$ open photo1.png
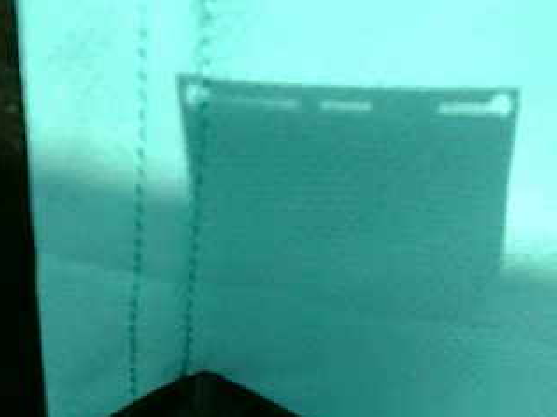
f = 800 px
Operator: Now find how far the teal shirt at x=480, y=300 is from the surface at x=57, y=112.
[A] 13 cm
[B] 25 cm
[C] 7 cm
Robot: C
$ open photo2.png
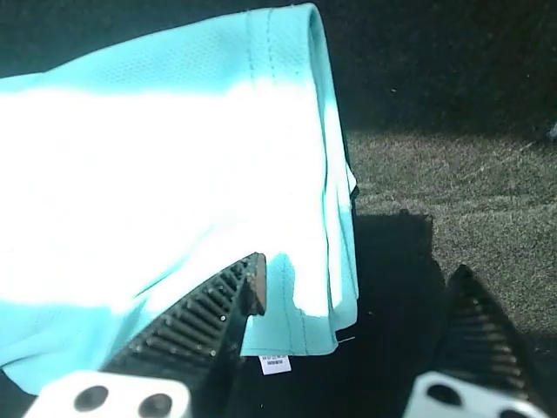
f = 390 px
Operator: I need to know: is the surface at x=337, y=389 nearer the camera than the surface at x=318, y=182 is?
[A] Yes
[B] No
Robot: B
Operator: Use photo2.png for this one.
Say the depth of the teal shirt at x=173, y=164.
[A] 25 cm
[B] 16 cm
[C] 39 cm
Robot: B
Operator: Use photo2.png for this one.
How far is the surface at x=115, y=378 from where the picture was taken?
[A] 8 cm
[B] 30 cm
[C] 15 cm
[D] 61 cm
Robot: A
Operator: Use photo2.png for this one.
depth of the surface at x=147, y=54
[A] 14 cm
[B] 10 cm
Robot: A
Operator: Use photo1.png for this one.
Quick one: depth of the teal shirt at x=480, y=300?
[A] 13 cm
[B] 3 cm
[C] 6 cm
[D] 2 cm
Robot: A
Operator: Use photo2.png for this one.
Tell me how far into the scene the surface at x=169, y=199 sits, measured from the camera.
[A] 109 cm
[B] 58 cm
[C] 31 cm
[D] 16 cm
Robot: D
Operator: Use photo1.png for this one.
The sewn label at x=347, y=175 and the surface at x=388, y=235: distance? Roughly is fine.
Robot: 1 cm
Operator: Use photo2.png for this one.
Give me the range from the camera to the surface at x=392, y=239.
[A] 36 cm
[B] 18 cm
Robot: B
